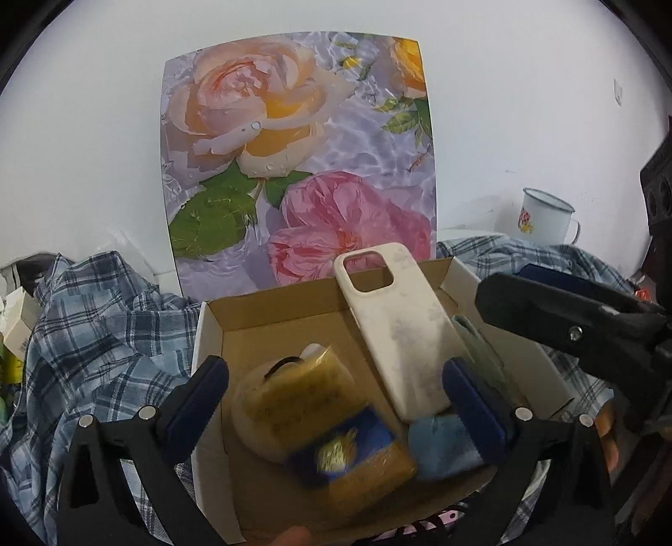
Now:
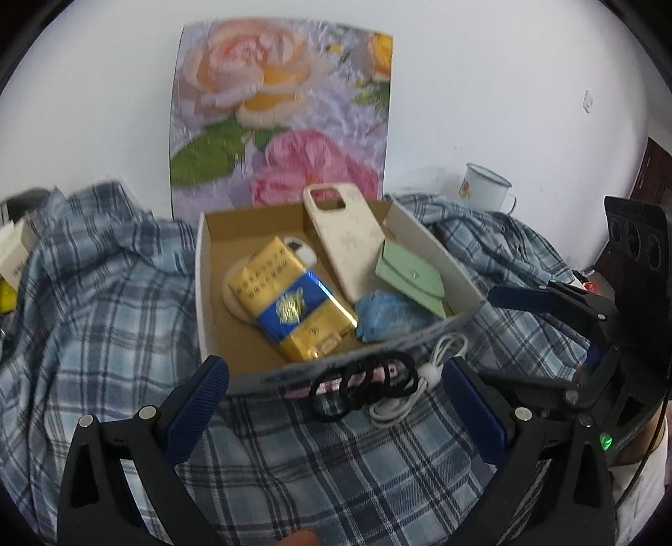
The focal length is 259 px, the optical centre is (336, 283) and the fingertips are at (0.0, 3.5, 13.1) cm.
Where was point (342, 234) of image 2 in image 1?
[390, 325]
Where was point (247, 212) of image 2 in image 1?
[262, 295]
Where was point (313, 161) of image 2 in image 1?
[345, 213]
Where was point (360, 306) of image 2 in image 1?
[417, 432]
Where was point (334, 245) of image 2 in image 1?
[381, 342]
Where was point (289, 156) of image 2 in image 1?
[313, 209]
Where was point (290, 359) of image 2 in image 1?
[328, 512]
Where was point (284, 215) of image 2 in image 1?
[312, 295]
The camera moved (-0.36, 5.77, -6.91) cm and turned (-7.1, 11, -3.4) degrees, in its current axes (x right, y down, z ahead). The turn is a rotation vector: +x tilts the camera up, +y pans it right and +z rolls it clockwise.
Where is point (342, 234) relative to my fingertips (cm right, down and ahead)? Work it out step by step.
Match in image 1: (390, 325)
Lens distortion: small
Without the rotation = (390, 325) rotated by (7.1, -11, 3.4) degrees = (338, 294)
Disparity in y = 294 - 234 = 60 px
Pixels from centre = 294 - 283 = 11 px
Depth = (focal length × move down - pixels from centre × move ahead) / disparity = (259 × 5.77 - 11 × (-6.91)) / 60 = (1494.43 - (-76.01)) / 60 = 1570.44 / 60 = 26.2 cm
Right of the camera = (x - centre x) × depth / focal length = (342 - 336) × 26.2 / 259 = 0.6 cm
Down from the camera = (y - centre y) × depth / focal length = (234 - 283) × 26.2 / 259 = -5.0 cm
From the fingertips = (right, down, depth) - fingertips = (0.6, -5.0, 26.2) - (0.0, 3.5, 13.1) = (0.6, -8.5, 13.1) cm
Is that point where the fingertips would close? no
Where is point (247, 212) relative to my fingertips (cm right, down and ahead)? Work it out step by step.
Match in image 1: (262, 295)
Lens distortion: too large to triangulate
Estimated depth ≈ 26.0 cm
Right of the camera ≈ -9.5 cm
Down from the camera ≈ -7.7 cm
From the fingertips = (right, down, depth) - fingertips = (-9.5, -7.7, 26.0) - (0.0, 3.5, 13.1) = (-9.5, -11.2, 12.9) cm
Is that point where the fingertips would close? no
